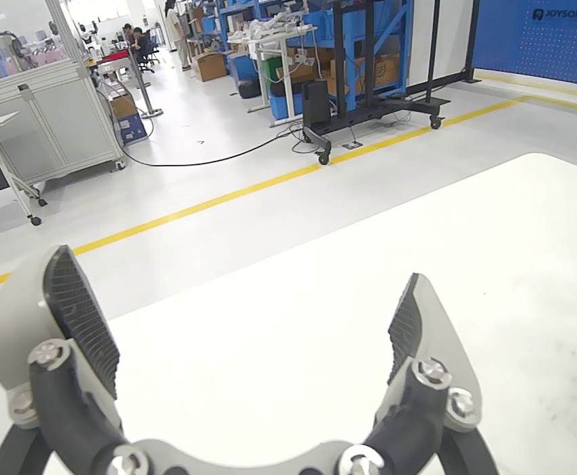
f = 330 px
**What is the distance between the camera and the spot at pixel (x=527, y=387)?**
0.33 m

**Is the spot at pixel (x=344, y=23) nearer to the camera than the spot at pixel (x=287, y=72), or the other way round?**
The spot at pixel (x=344, y=23)

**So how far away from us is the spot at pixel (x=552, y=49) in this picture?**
2.68 m

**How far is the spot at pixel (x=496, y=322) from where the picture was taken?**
0.39 m

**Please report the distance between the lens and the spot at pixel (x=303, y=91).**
2.43 m

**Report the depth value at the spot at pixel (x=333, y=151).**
2.49 m

